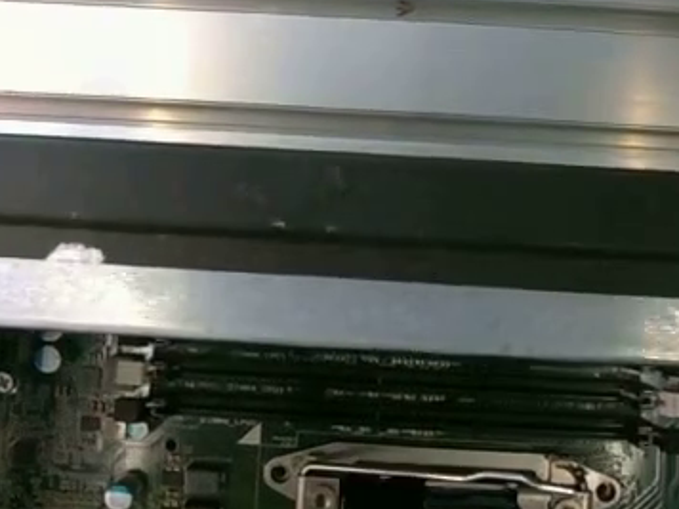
(1) Give me the depth of the point at x=597, y=374. Give it in m.
Solution: approx. 0.219 meters
(2) For this image, determine the depth of the point at x=586, y=506. Give it in m.
Solution: approx. 0.216 meters
(3) What distance is the point at x=212, y=452 from the camera at? Give it in m.
Solution: approx. 0.221 meters
(4) Quick check: how far is the point at x=208, y=351 from the point at x=597, y=374? Give it in m.
Solution: approx. 0.112 meters
(5) Depth estimate for the point at x=102, y=193, please. Give it in m.
Solution: approx. 0.071 meters
(6) Distance of the point at x=508, y=304 from the lens? Give it in m.
Solution: approx. 0.072 meters
(7) please estimate depth for the point at x=208, y=351
Give it in m.
Solution: approx. 0.218 meters
(8) Depth of the point at x=618, y=94 from the viewer? Give it in m.
Solution: approx. 0.247 meters
